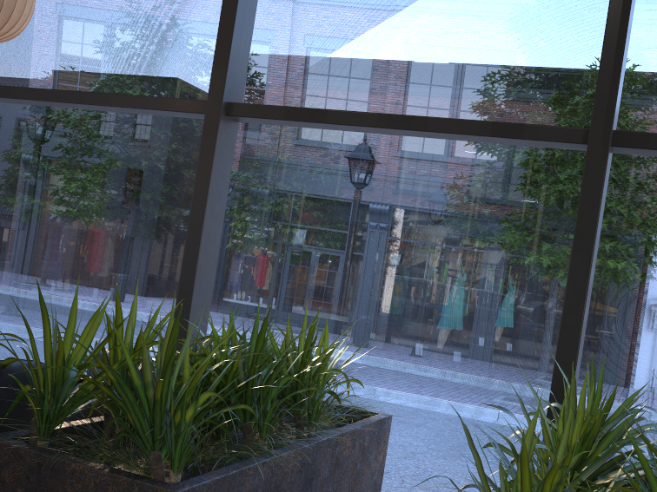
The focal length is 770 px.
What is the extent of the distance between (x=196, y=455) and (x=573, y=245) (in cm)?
193

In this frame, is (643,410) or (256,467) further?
(643,410)

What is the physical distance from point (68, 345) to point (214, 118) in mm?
2100

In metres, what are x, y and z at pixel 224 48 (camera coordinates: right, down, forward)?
(-0.57, -1.09, 4.32)

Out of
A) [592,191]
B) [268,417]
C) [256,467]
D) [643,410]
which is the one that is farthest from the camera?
[592,191]

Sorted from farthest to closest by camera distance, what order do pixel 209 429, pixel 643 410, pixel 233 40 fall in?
pixel 233 40 > pixel 643 410 > pixel 209 429

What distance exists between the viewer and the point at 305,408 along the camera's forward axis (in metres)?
3.21

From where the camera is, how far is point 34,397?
2.46m

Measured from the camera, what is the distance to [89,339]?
2504mm

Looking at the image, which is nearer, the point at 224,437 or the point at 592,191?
the point at 224,437

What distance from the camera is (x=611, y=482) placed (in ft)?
6.86

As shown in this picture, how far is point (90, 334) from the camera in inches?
98.6

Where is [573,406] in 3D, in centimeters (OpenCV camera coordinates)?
(81, 53, 249)

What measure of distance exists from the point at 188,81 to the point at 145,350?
270 centimetres

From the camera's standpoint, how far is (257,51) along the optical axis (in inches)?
176

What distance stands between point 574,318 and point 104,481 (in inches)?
86.1

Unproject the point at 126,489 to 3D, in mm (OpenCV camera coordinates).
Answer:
(-560, 678, 2151)

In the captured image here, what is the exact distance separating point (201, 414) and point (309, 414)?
2.26 feet

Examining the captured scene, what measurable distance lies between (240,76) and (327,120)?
2.19 ft

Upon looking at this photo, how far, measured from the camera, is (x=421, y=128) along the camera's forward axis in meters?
3.88

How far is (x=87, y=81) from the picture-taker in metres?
4.94

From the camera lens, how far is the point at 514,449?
1983 millimetres

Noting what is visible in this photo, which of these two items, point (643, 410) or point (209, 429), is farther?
point (643, 410)
